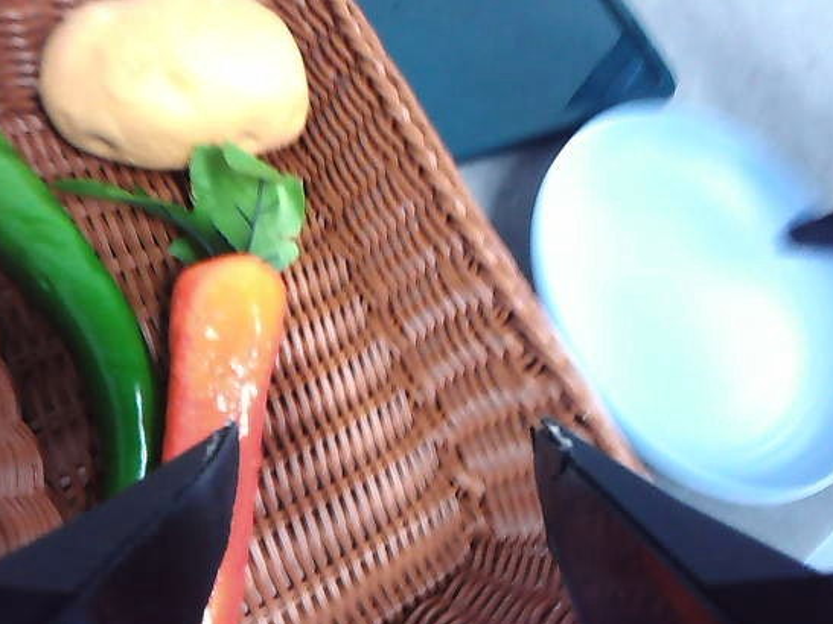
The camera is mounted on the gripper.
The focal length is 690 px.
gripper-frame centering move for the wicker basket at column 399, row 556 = Right by 0.2 inches / down by 4.2 inches.
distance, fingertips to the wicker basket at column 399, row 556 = 5.6 inches.
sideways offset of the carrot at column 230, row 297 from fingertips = Left by 2.0 inches.
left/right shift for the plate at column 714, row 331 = Right by 6.9 inches.
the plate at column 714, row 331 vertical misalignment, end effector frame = Down by 2.9 inches.
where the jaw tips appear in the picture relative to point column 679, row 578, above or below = Above.
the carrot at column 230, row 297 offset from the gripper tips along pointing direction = 3.6 inches.
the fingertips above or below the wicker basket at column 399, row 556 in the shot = Above.
